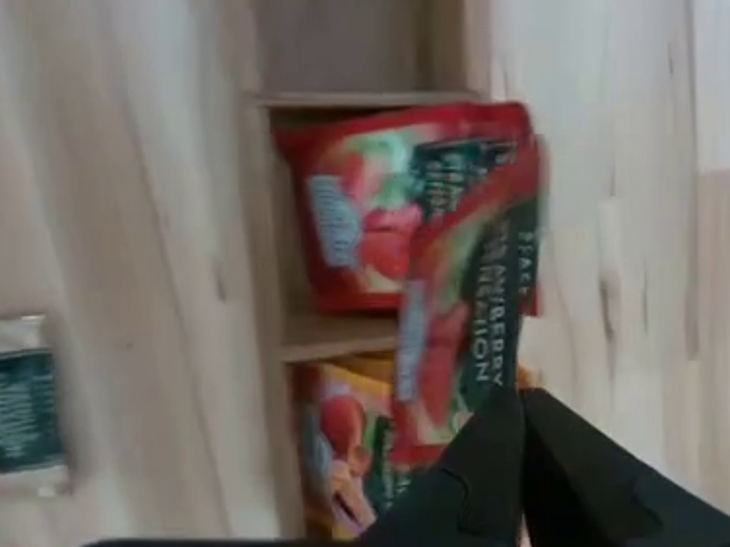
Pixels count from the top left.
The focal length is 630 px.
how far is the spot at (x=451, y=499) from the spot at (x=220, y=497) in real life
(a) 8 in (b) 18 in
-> a
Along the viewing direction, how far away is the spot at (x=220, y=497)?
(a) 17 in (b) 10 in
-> b
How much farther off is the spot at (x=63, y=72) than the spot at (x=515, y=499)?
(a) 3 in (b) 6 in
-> b
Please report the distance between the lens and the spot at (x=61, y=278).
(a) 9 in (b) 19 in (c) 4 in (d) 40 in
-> a
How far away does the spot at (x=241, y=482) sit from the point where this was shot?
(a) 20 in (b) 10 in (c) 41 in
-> b
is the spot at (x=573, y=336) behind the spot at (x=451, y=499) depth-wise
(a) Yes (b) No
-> a
